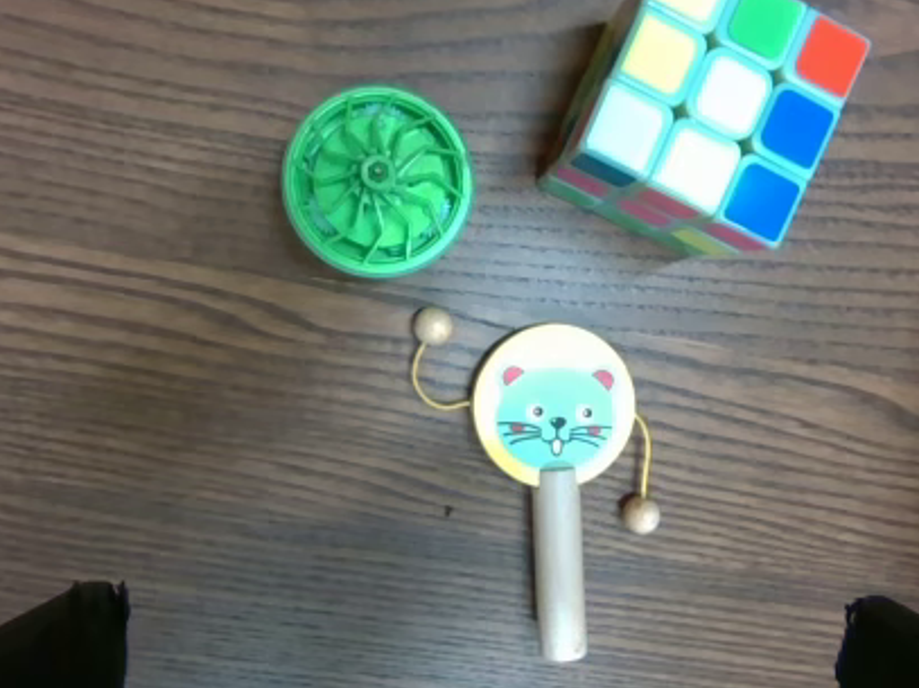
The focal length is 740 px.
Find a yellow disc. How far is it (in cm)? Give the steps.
Pixel: (554, 402)
Endpoints: (473, 404), (635, 404)
Span in the image = 635 - 473 = 162 px
True span: about 5.0 cm
Depth = focal length * true span / span in the image = 740 * 5.0 / 162 = 22.8 cm
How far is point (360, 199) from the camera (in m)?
0.198
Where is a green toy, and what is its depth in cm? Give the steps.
Pixel: (378, 181)
Endpoints: (287, 152), (467, 212)
Span in the image = sqrt((467 - 287)^2 + (212 - 152)^2) = 190 px
True span: about 5.0 cm
Depth = focal length * true span / span in the image = 740 * 5.0 / 190 = 19.5 cm
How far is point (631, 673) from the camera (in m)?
0.244
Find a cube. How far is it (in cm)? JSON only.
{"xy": [723, 68], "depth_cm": 17.3}
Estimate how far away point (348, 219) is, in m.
0.198
